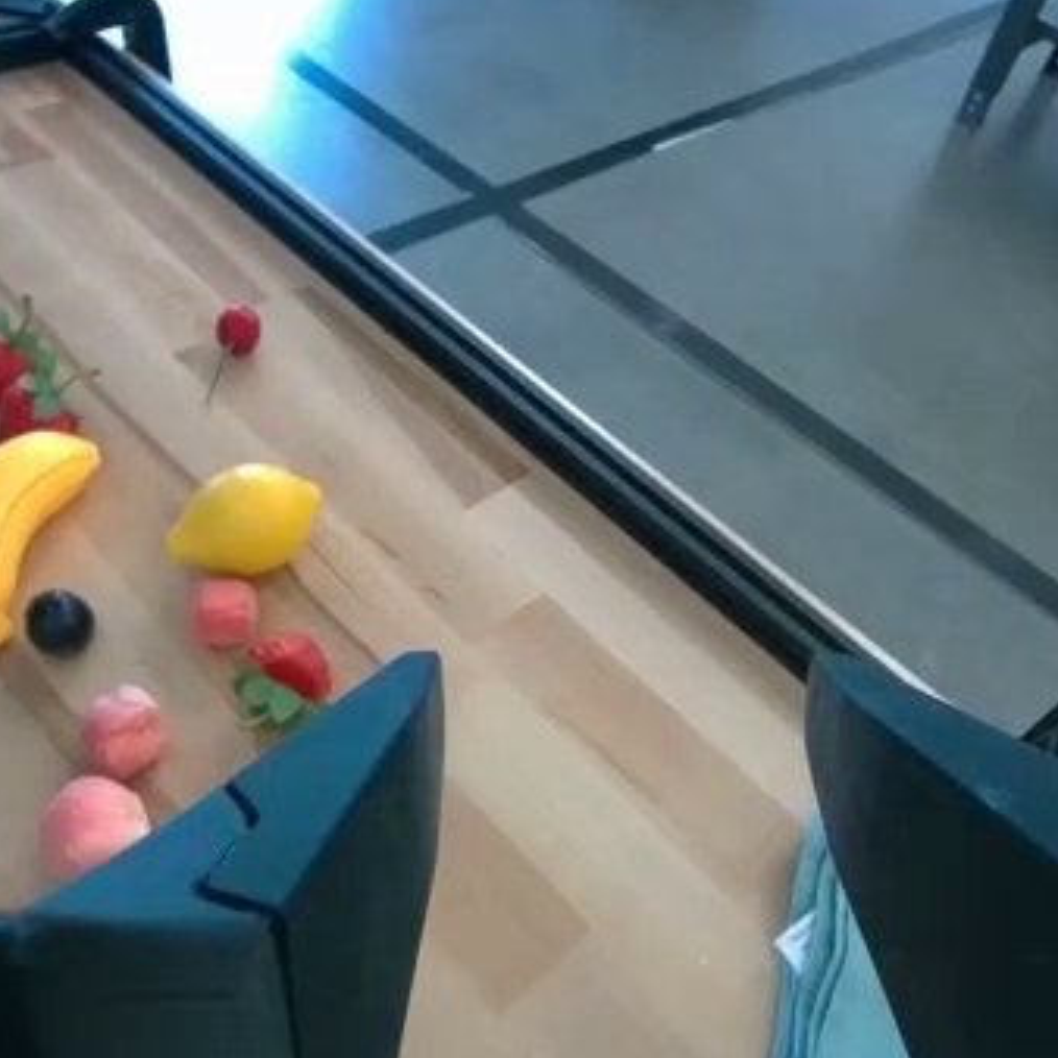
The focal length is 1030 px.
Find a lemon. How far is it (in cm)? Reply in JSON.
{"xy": [251, 511], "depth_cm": 39.5}
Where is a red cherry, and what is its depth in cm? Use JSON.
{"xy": [236, 327], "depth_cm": 49.0}
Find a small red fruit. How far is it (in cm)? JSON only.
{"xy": [286, 652], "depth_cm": 36.5}
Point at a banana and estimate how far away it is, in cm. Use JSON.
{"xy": [20, 480], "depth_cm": 39.6}
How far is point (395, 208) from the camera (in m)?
2.131
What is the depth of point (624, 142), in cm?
247.5
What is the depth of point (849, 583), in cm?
165.9
